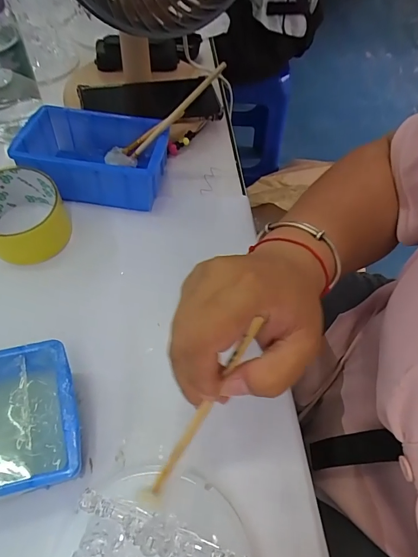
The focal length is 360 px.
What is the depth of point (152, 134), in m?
0.357
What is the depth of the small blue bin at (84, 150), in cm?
39.0
